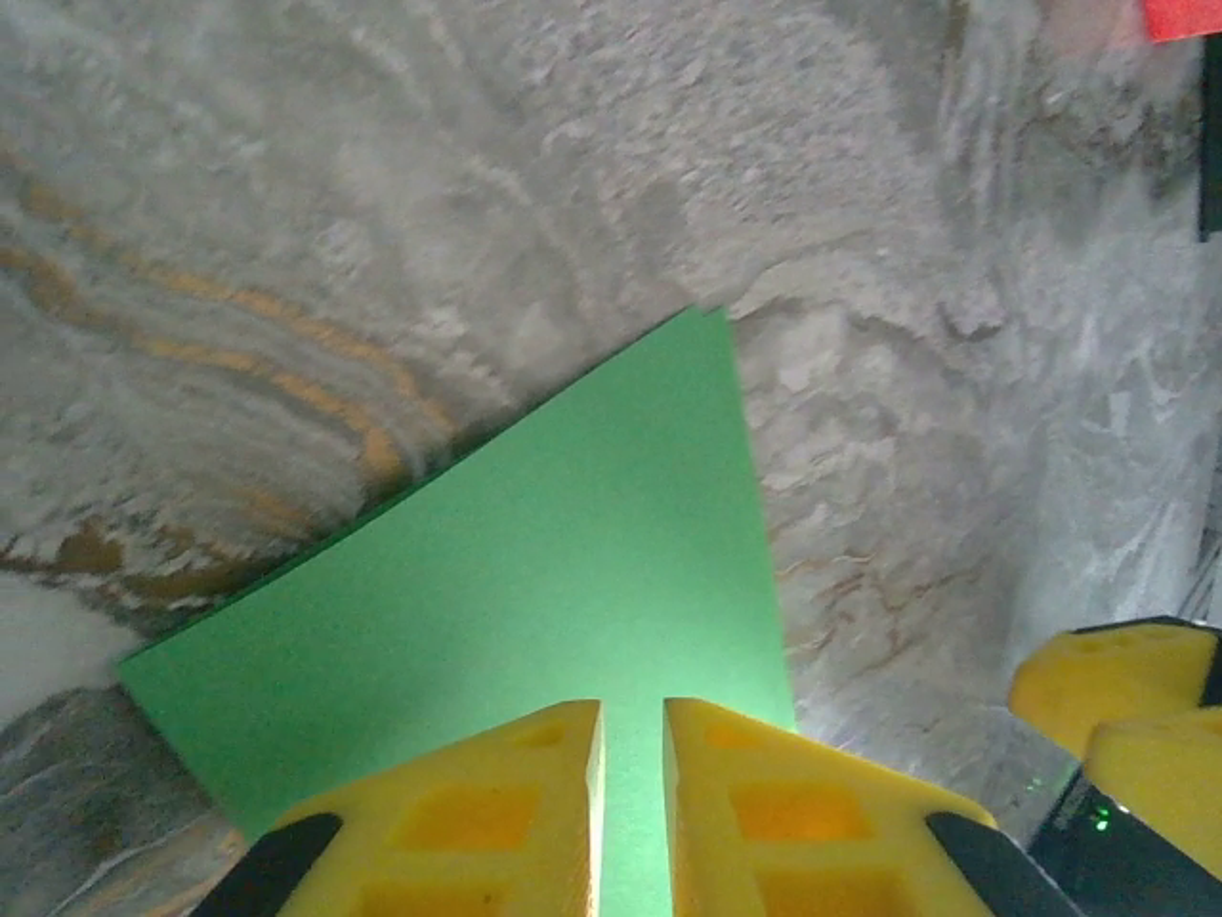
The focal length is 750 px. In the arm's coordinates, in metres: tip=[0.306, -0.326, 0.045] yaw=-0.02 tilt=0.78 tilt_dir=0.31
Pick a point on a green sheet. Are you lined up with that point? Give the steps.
Green sheet: at (583, 558)
Where the gripper would land if it went straight down: (507, 665)
Offset right in the picture: about 0.015 m
Offset up in the picture: about 0.013 m
Picture right, in the arm's axes = (cos(yaw), sin(yaw)) = (cos(-0.02), sin(-0.02)) = (1.000, -0.020)
Picture up, in the arm's axes = (-sin(yaw), cos(yaw)) = (0.020, 1.000)
Move = offset right * picture right + offset up * picture up = 0.015 * (1.000, -0.020) + 0.013 * (0.020, 1.000) = (0.015, 0.013) m
Target = tip + move = (0.306, -0.326) + (0.015, 0.013) = (0.321, -0.313) m
Length of the move = sqrt(0.015^2 + 0.013^2) = 0.01985 m
Lined up (within 0.02 m)? 0.01985 < 0.02, so yes
